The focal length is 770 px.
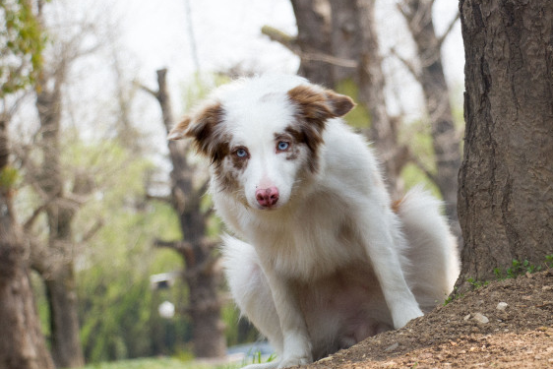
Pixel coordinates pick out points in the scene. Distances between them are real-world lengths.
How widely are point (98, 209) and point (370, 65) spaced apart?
14.0 metres

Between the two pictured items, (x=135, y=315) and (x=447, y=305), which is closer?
(x=447, y=305)

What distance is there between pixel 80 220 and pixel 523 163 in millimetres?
21744

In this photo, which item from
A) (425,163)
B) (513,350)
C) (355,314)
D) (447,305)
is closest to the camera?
(513,350)

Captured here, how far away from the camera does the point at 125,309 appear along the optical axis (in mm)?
39679

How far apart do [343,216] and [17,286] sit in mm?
7938

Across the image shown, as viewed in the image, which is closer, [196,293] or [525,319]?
[525,319]

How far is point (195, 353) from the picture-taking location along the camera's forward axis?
2538 centimetres

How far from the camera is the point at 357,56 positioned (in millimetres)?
13214

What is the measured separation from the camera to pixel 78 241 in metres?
23.8

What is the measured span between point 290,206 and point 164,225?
29579 millimetres

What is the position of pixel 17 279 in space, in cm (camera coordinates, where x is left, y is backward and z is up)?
(380, -1149, -140)

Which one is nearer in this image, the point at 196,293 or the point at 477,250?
the point at 477,250

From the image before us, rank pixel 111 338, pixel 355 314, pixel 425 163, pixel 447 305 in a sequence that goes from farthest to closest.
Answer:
pixel 111 338, pixel 425 163, pixel 355 314, pixel 447 305

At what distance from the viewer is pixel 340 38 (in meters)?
13.3

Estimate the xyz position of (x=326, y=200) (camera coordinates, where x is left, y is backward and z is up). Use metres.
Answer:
(-0.31, -4.78, -0.10)

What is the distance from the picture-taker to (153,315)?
41.2 meters

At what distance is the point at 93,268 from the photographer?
1233 inches

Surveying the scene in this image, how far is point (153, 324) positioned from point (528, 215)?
127 ft

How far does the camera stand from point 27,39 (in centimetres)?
1087

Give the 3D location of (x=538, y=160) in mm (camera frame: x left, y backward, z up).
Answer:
(-1439, -4201, 129)

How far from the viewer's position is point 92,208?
24.6 metres

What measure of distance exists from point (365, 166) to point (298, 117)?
665mm
